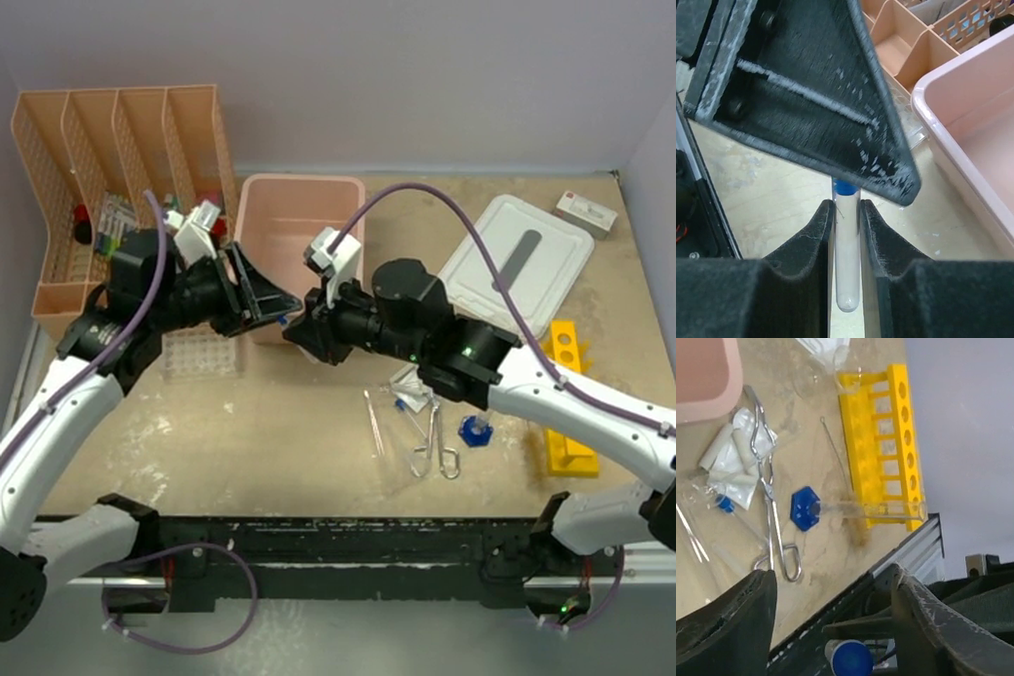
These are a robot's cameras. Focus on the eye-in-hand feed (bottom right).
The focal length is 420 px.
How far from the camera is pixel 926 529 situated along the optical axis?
2.703 feet

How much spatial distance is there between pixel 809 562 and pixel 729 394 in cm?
32.0

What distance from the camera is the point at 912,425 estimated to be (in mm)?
578

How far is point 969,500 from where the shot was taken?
81.4cm

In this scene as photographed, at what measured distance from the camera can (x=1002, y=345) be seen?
0.689m

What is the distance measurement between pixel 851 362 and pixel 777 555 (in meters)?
0.311

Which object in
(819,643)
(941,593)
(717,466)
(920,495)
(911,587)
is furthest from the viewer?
(920,495)

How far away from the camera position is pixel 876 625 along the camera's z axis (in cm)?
15.3

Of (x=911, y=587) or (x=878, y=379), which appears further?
(x=878, y=379)

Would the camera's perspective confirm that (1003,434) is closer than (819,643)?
No

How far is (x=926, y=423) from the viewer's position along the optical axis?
80.8cm

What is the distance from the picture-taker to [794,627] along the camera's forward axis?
524 millimetres

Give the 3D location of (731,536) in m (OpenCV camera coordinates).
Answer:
(-0.119, 0.031, 0.445)

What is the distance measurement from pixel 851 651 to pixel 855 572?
1.654 ft

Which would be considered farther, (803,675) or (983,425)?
(983,425)

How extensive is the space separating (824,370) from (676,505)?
0.940 ft

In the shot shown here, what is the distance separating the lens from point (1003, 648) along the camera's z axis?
0.078 metres

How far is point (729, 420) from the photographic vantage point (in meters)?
0.441

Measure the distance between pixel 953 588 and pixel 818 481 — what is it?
1.257 feet

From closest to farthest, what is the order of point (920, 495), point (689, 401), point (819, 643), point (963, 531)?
point (689, 401) < point (819, 643) < point (920, 495) < point (963, 531)

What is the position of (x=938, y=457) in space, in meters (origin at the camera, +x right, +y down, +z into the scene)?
(0.184, -0.097, 0.819)

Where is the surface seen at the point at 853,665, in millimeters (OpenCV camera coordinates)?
(3, 51, 135)

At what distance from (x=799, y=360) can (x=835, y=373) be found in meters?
0.071
